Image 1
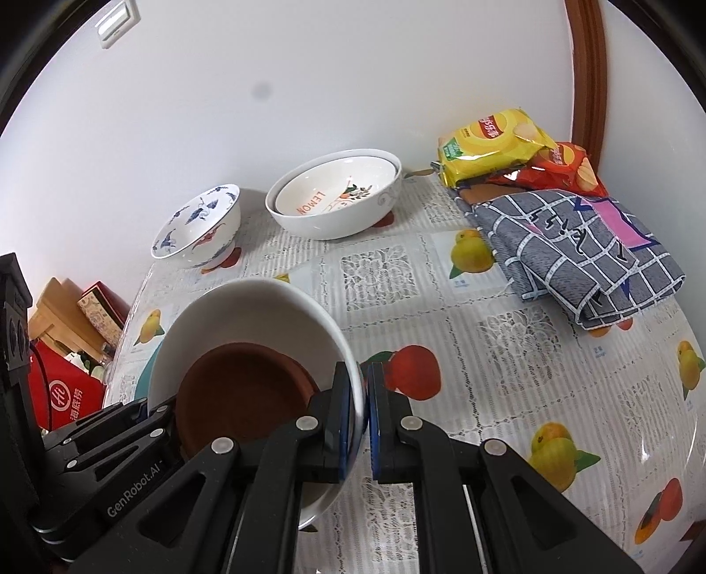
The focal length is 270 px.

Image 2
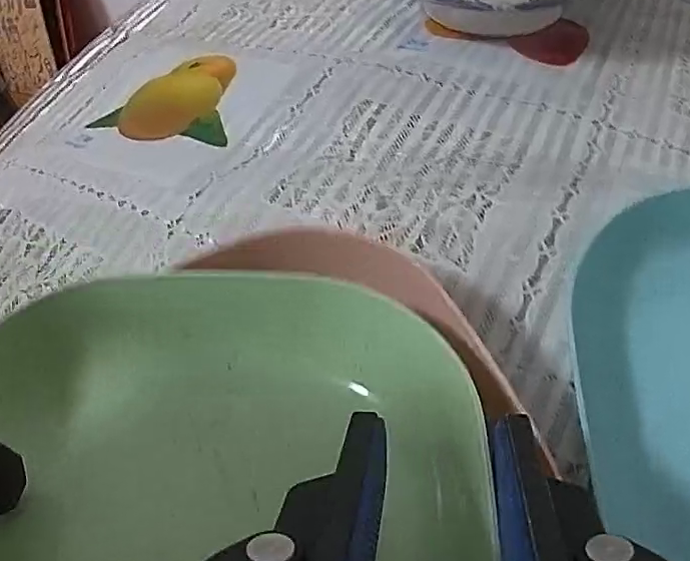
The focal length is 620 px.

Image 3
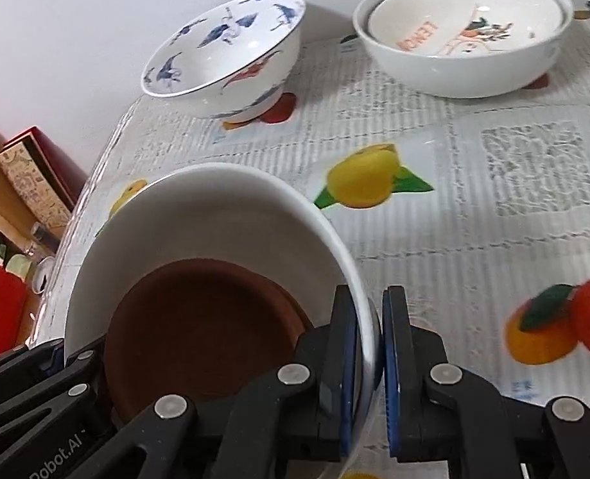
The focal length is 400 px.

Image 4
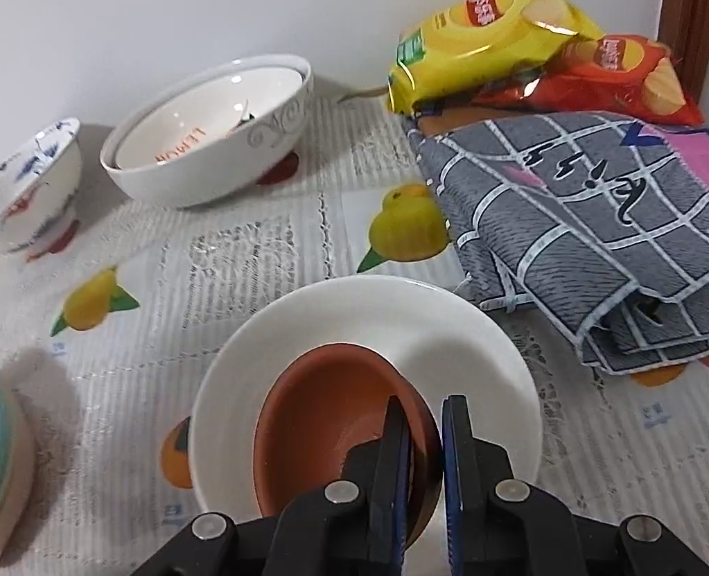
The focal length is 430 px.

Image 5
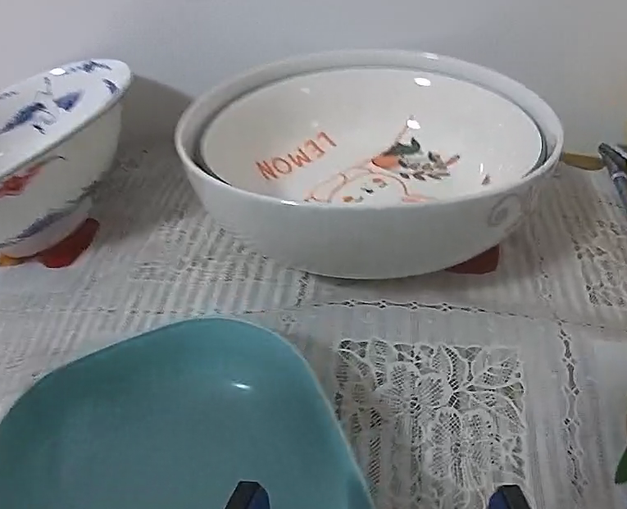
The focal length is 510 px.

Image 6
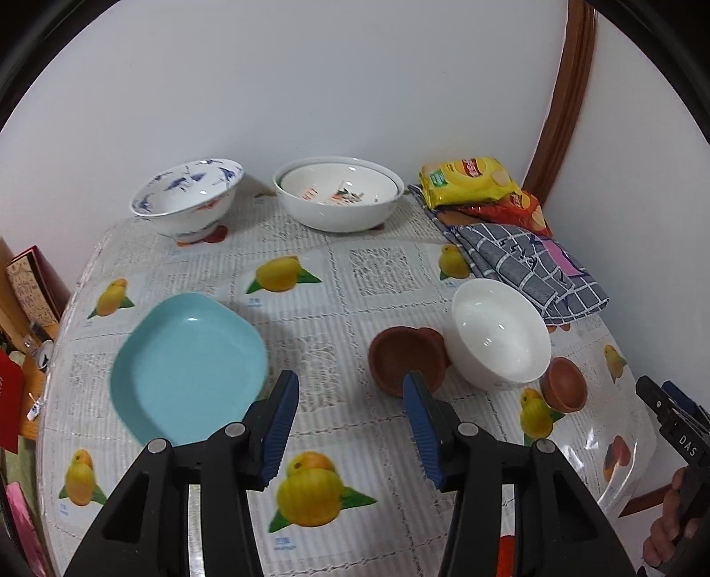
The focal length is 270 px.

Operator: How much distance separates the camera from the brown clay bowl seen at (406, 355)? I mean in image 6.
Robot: Around 25.2 centimeters
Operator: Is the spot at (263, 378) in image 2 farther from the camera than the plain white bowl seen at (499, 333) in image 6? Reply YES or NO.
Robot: NO
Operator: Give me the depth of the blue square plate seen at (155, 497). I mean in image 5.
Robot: Around 16.7 centimeters
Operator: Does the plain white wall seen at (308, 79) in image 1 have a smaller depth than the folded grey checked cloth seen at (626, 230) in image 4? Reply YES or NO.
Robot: NO
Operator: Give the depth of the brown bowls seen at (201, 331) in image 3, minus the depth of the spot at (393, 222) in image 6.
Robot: -30.2 centimeters
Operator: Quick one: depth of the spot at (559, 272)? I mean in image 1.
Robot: Around 18.7 centimeters
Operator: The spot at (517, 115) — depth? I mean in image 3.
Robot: Around 26.4 centimeters
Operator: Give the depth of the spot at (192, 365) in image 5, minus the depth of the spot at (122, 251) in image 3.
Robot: 4.5 centimeters
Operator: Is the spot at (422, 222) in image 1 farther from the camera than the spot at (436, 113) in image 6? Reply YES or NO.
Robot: NO
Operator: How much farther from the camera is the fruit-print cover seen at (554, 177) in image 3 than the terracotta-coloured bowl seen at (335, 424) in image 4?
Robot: 10.0 centimeters
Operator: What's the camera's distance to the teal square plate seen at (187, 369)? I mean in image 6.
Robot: Around 21.6 centimeters
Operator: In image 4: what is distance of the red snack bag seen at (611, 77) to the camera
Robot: Around 27.2 centimeters
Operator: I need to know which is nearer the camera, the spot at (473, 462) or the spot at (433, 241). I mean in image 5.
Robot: The spot at (473, 462)
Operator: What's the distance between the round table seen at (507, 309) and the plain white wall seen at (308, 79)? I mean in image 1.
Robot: Around 42.4 centimeters
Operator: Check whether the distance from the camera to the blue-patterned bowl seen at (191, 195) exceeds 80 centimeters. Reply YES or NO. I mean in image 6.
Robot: NO
